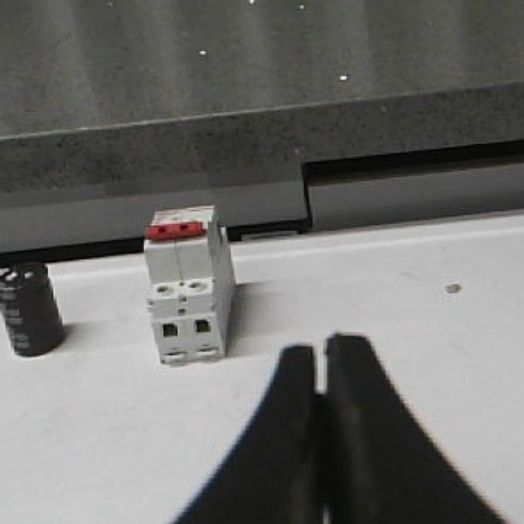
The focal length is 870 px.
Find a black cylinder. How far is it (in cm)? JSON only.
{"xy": [25, 295], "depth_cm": 48.8}
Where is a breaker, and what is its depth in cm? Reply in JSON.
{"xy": [187, 242], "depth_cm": 46.5}
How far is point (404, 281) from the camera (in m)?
0.53
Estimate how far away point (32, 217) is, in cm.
59.6
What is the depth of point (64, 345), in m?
0.51
